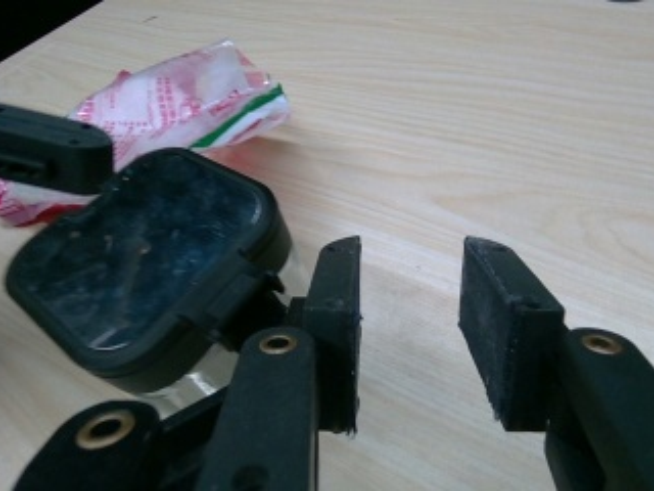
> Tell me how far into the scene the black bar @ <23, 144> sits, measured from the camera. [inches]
Approx. 6 inches
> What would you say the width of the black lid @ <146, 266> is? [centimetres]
Approx. 7 centimetres
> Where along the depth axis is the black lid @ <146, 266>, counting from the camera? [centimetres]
Approx. 14 centimetres
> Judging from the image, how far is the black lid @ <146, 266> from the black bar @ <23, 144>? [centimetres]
Approx. 7 centimetres
